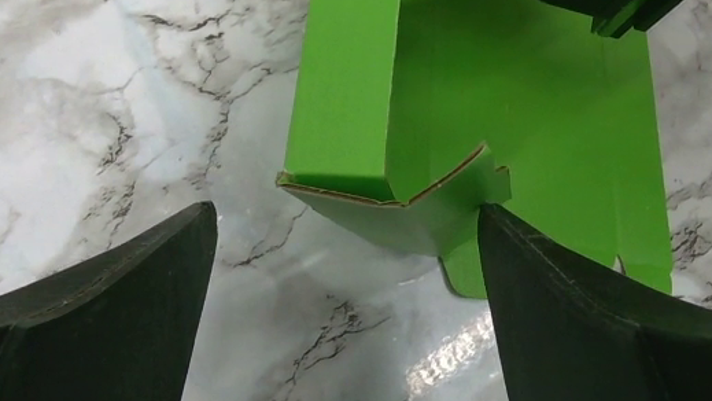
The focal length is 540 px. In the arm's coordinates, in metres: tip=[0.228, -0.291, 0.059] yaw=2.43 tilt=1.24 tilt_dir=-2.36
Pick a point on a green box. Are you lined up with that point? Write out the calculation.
Green box: at (454, 92)
Spot straight below the gripper: (345, 218)
Error right in the picture ≈ 0.053 m
Error up in the picture ≈ 0.064 m
Picture right, in the arm's axes = (cos(yaw), sin(yaw)) = (cos(2.43), sin(2.43)) = (-0.757, 0.653)
Picture up, in the arm's axes = (-sin(yaw), cos(yaw)) = (-0.653, -0.757)
Move = error right * picture right + error up * picture up = 0.053 * (-0.757, 0.653) + 0.064 * (-0.653, -0.757) = (-0.082, -0.014) m
New position = tip + move = (0.228, -0.291) + (-0.082, -0.014) = (0.146, -0.305) m
Distance to move = sqrt((-0.082)^2 + (-0.014)^2) = 0.083 m
Lined up (within 0.02 m)? 0.083 >= 0.02, so no
